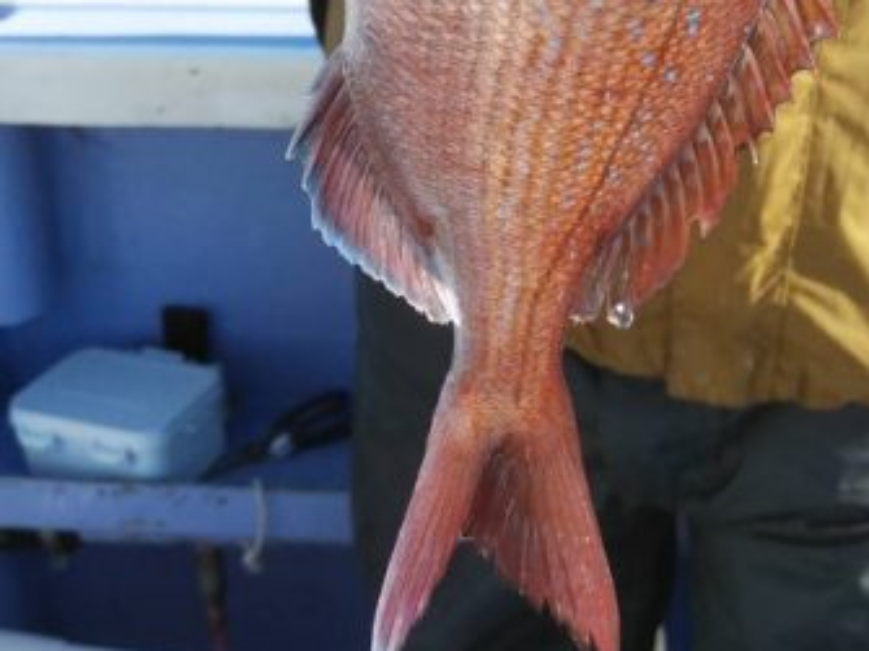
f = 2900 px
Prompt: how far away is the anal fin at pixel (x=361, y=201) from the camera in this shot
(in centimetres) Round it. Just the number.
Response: 69

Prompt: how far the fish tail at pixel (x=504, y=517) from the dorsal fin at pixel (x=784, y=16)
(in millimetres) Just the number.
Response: 148

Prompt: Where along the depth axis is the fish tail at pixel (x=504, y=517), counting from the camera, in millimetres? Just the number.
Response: 723

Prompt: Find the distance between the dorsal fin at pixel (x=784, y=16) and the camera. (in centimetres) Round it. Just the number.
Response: 67

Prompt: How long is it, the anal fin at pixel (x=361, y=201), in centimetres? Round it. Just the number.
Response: 6

